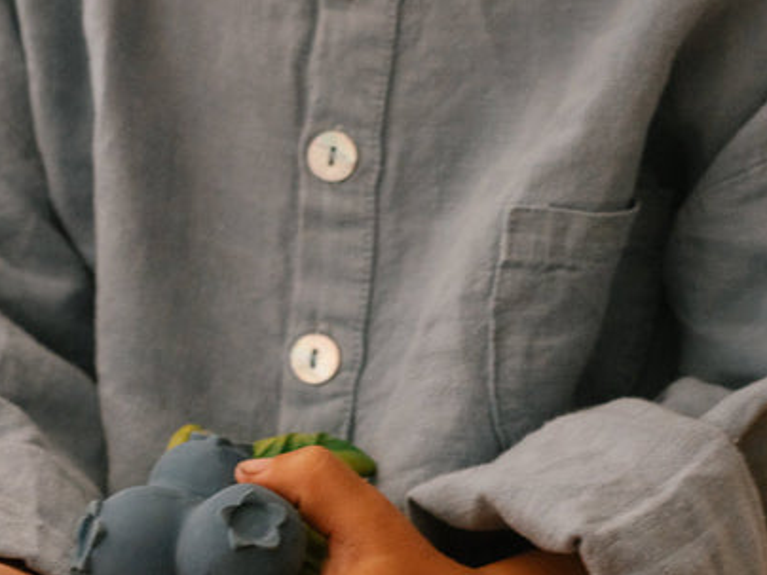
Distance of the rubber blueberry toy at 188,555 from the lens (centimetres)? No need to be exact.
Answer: 60
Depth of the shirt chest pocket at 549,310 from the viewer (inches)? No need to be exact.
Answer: 27
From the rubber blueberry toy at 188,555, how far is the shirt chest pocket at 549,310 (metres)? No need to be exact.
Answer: 0.13
